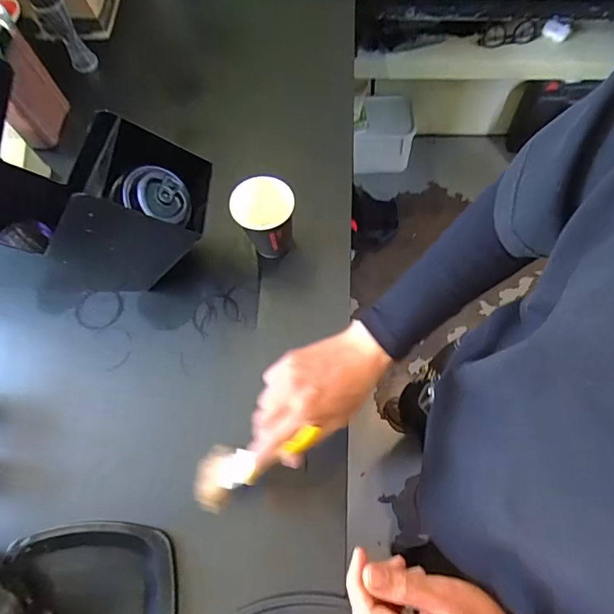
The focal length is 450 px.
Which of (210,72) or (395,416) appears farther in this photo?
(395,416)

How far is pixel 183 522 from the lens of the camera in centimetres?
52.4

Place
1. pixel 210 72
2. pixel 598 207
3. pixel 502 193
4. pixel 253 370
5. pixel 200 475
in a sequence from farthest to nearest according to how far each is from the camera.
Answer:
pixel 210 72 → pixel 253 370 → pixel 200 475 → pixel 502 193 → pixel 598 207

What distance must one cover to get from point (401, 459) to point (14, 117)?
1.255 meters

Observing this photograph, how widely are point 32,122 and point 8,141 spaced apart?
6.8 cm

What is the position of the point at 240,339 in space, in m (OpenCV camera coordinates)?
(-0.086, 0.045, 0.609)

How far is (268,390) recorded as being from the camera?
1.536ft

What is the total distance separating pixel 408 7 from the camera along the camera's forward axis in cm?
86.5

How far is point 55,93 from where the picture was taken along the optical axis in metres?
0.744

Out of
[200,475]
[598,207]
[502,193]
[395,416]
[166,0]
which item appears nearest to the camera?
[598,207]

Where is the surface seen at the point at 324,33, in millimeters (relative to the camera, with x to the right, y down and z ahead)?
(48, -635, 1073)

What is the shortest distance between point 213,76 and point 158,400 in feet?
2.981

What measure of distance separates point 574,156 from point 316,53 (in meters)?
0.990

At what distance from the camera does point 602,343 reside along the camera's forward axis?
0.214 metres

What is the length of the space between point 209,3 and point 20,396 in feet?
2.818

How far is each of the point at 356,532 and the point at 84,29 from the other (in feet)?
4.405

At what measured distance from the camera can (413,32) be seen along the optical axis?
3.413 ft

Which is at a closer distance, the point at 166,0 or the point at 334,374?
the point at 334,374

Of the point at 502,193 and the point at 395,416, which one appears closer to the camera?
the point at 502,193

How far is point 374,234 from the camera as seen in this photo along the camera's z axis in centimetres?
158.1

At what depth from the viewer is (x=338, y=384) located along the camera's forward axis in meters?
0.415

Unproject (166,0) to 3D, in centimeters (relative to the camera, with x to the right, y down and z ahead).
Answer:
(-28.6, -63.4, 99.4)

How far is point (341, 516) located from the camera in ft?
1.751
